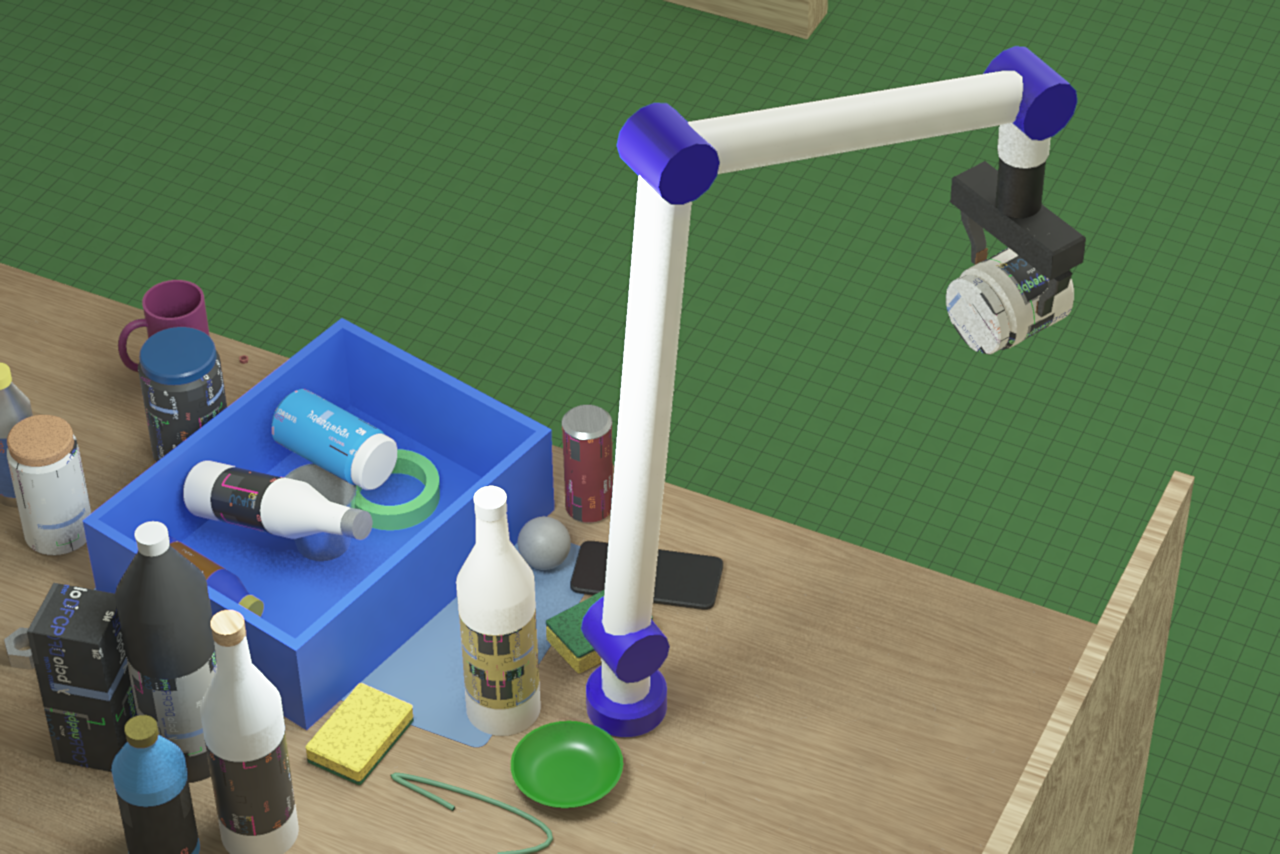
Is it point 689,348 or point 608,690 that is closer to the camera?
point 608,690

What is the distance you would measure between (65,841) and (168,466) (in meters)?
0.430

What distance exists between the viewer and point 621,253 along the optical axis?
471.0 cm

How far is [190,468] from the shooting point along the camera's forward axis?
10.270ft

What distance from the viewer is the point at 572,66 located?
5081mm

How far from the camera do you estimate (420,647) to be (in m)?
3.062

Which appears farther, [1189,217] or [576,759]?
[1189,217]

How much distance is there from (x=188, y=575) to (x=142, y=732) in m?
0.155

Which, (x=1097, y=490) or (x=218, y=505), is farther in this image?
(x=1097, y=490)

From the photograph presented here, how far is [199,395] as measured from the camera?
3.173 metres

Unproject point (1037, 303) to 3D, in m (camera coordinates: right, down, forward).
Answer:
(0.390, -0.121, 2.878)

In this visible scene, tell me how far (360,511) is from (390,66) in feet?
7.286

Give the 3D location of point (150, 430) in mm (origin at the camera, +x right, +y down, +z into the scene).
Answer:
(-539, 4, 3227)

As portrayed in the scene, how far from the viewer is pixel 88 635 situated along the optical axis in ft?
9.242

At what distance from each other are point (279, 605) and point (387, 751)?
0.240 metres

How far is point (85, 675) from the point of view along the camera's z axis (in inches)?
112.05

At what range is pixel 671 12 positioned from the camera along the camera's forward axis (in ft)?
17.044
